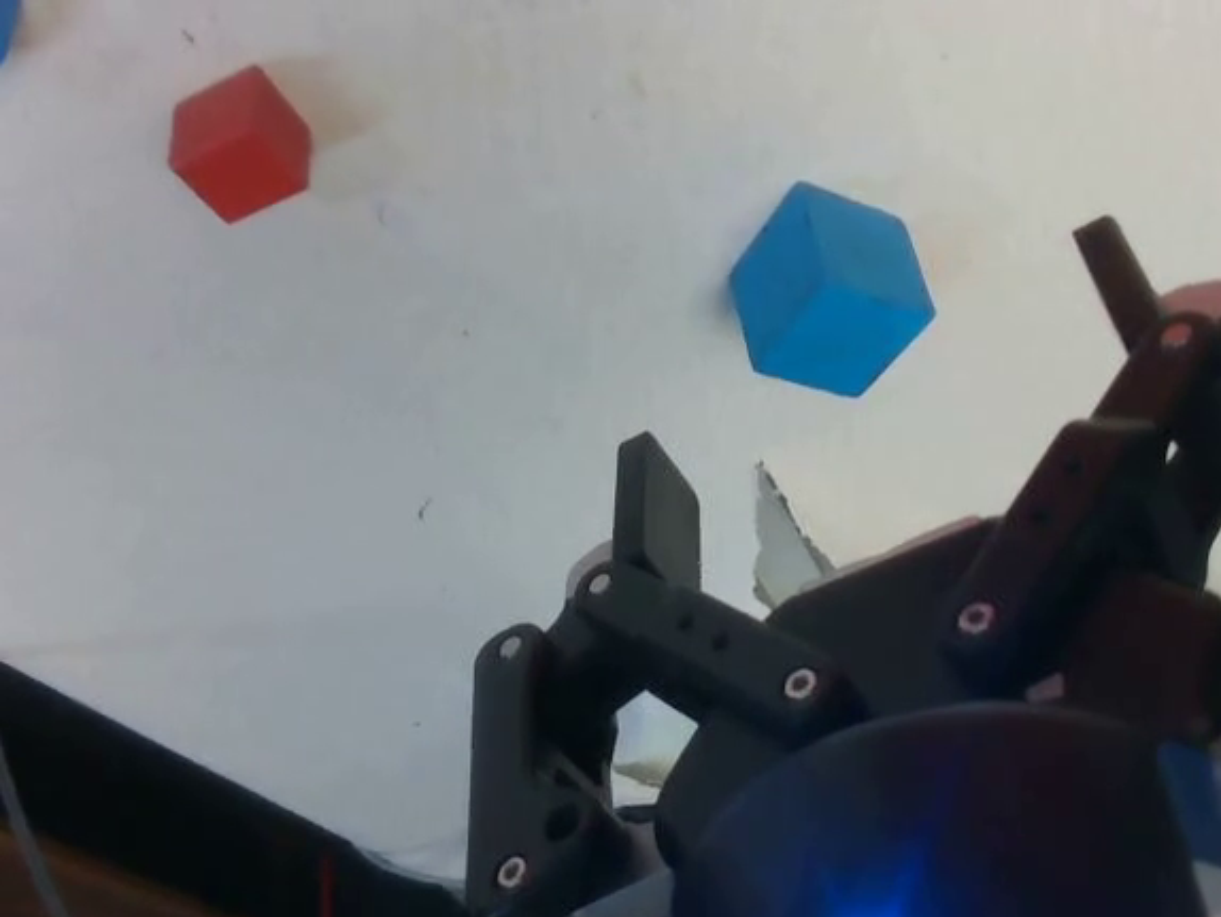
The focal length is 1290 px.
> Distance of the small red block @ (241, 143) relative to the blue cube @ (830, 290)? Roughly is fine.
Around 19 centimeters, point to point.
